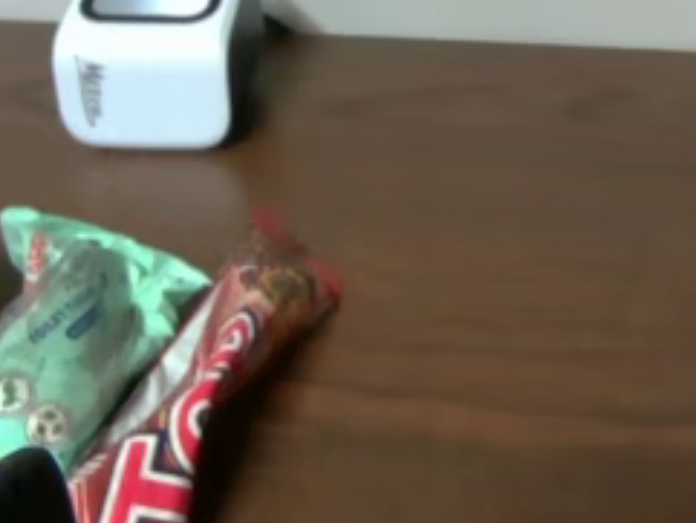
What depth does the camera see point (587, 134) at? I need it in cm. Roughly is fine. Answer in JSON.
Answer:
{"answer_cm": 49}
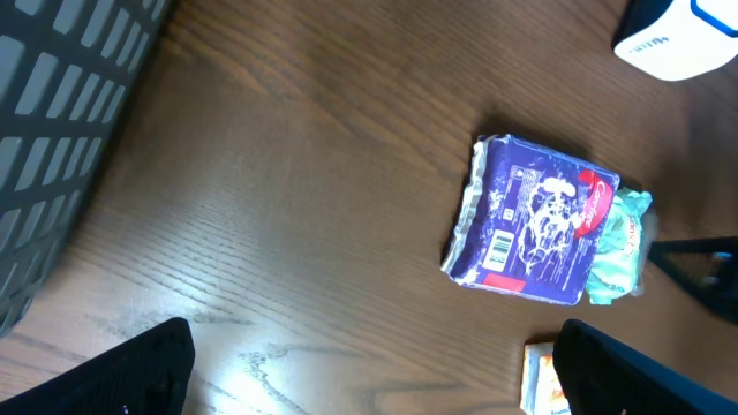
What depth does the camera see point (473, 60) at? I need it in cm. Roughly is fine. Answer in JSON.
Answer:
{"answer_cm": 34}
